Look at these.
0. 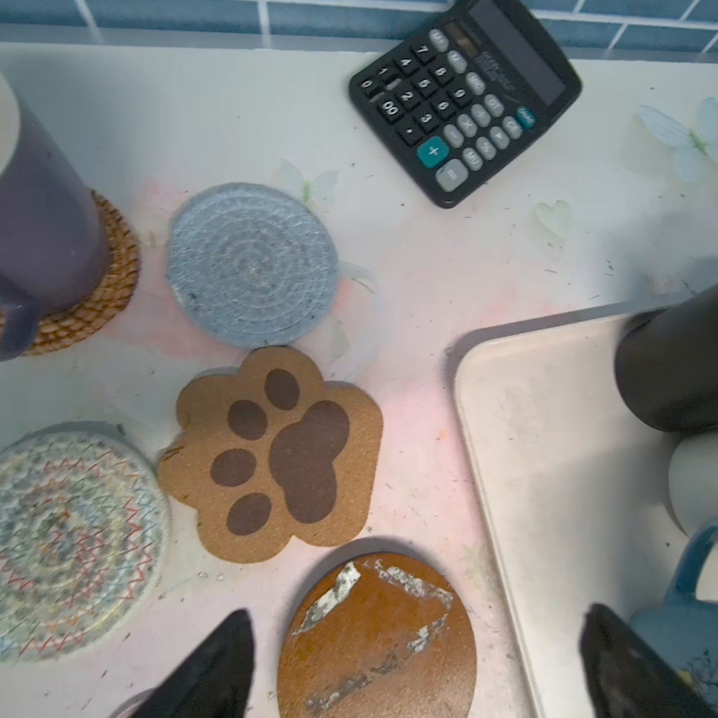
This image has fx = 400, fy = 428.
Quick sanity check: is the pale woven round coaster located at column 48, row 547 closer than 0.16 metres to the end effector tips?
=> No
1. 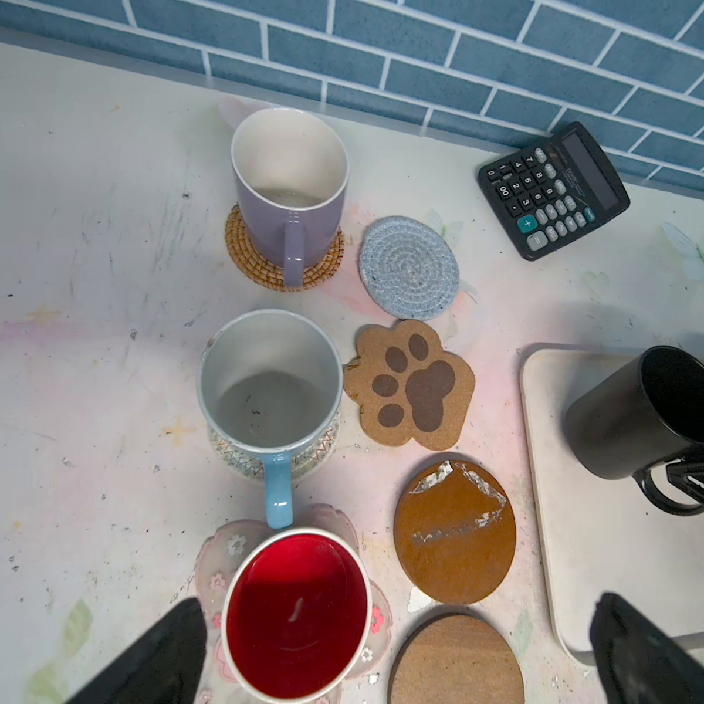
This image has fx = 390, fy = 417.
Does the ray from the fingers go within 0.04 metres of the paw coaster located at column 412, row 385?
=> No
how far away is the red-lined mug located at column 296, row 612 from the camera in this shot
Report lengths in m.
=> Around 0.291 metres
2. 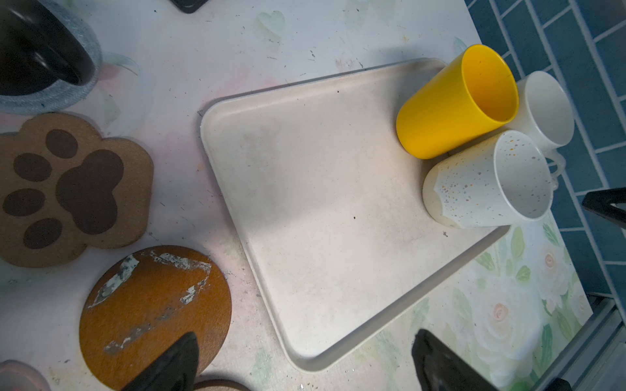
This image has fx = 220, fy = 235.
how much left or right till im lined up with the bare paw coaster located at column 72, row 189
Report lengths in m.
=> Left: 0.190 metres
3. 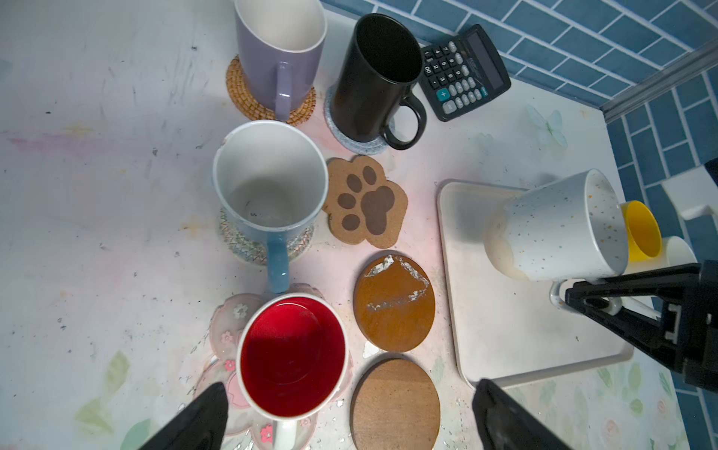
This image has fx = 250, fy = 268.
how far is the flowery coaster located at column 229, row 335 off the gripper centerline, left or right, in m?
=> Left: 0.117 metres
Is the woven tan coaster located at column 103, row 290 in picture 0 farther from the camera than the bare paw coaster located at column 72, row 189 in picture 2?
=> Yes
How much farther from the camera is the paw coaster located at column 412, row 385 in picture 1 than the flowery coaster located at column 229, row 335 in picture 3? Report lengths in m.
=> 0.119 metres
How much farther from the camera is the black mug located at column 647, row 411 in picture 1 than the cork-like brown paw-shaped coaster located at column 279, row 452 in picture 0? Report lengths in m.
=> 0.062 metres
